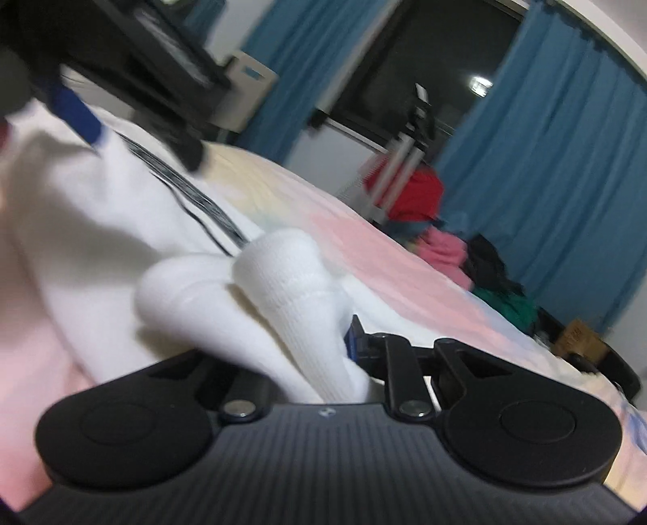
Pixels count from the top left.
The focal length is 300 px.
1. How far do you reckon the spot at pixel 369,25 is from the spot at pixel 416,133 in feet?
3.4
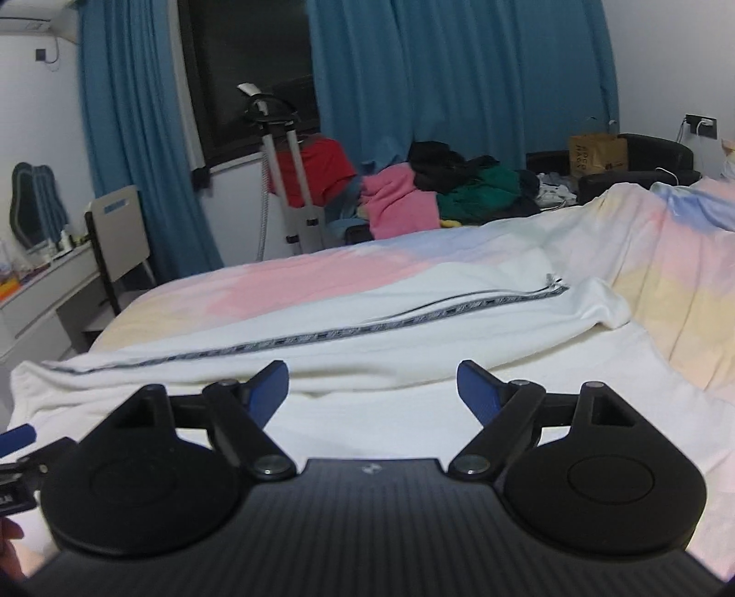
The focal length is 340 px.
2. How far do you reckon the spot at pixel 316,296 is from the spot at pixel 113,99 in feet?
7.2
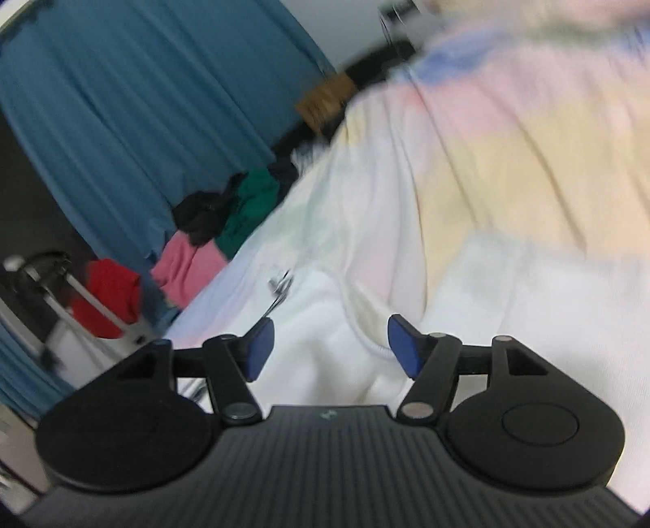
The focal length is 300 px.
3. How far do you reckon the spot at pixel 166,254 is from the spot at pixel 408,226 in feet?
3.5
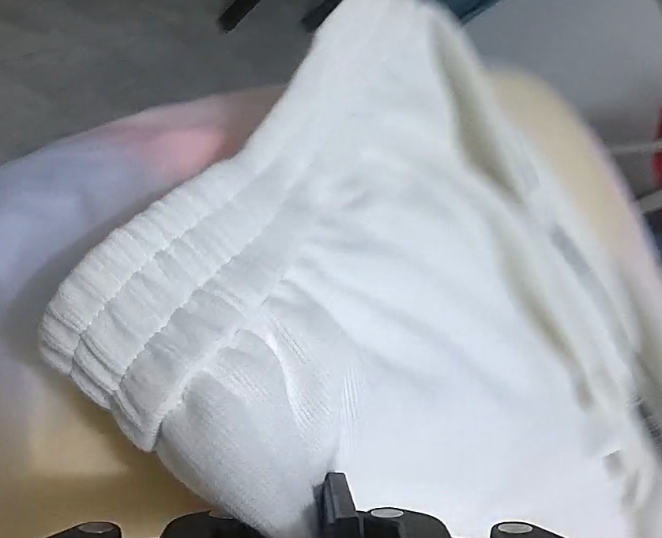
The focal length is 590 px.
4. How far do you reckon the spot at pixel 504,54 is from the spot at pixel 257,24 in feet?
2.8
